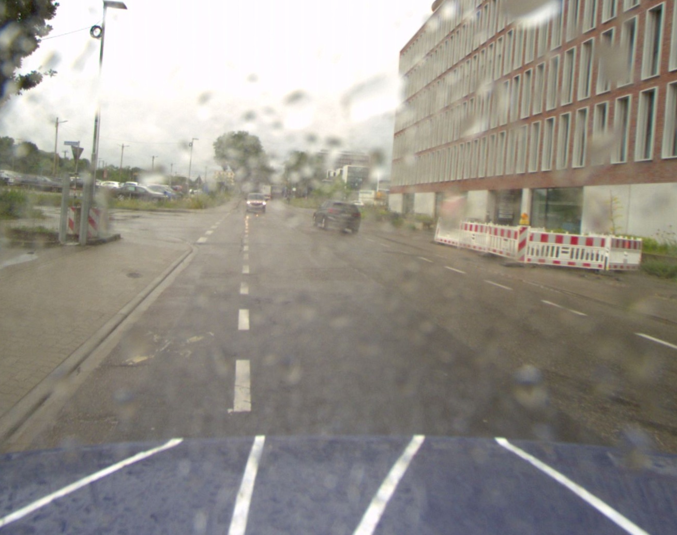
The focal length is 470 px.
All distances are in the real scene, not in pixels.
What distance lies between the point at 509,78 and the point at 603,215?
13335 mm

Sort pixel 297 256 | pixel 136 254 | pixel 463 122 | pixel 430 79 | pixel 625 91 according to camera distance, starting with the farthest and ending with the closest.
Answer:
pixel 430 79 > pixel 463 122 > pixel 625 91 > pixel 297 256 > pixel 136 254

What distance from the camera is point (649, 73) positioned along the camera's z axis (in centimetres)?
2090

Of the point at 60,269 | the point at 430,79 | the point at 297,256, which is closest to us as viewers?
the point at 60,269

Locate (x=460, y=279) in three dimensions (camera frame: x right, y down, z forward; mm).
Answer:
(2454, 198, 10726)

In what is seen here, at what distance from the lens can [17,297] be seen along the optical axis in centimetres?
589

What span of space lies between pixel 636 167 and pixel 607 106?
12.8 feet

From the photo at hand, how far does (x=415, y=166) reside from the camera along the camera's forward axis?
169 feet

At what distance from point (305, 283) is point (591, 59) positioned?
23.1 metres

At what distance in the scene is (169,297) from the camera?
7343 mm

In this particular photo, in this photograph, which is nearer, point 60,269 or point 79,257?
point 60,269

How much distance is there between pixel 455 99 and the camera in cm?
4090

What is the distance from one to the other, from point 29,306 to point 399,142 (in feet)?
184

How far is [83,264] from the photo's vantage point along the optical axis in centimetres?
865

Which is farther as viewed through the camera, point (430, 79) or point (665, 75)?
point (430, 79)

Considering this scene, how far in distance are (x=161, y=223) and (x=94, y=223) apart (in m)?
10.7

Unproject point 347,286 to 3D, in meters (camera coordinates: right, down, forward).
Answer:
(0.07, 0.30, 8.54)

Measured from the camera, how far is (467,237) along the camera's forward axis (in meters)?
18.4

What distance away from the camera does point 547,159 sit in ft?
91.7

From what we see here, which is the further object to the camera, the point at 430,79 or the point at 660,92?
the point at 430,79

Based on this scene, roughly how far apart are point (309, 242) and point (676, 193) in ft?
46.5

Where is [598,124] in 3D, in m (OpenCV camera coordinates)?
(11.87, -6.85, 23.77)

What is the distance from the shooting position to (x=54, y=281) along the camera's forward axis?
6.94 metres
